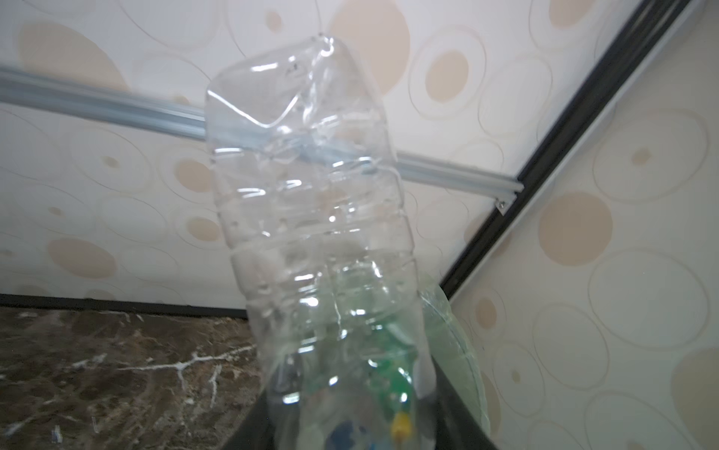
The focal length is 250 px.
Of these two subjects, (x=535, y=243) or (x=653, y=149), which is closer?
(x=653, y=149)

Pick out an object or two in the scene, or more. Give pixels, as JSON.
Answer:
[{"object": "crumpled clear plastic bottle", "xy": [311, 215]}]

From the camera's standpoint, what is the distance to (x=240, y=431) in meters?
0.06

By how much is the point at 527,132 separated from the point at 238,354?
66.7 centimetres

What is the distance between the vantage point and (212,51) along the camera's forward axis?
0.30 metres

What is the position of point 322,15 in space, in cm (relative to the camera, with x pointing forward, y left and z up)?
(28.6, 4.2, 22.1)

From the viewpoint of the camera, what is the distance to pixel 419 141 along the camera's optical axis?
0.39 meters

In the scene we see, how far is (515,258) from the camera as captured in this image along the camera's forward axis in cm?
46.6

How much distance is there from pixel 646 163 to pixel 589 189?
6.4 centimetres

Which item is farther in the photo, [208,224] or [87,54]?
[208,224]

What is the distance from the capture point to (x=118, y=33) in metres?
0.28

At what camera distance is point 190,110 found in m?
0.32

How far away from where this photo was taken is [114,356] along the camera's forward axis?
18.52 inches

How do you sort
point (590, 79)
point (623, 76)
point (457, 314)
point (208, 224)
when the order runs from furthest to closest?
point (457, 314), point (208, 224), point (590, 79), point (623, 76)

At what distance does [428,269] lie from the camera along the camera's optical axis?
1.960 feet

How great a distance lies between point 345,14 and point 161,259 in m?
0.53

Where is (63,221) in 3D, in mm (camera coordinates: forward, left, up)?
(434, 511, 4)

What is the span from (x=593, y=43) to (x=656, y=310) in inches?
12.45
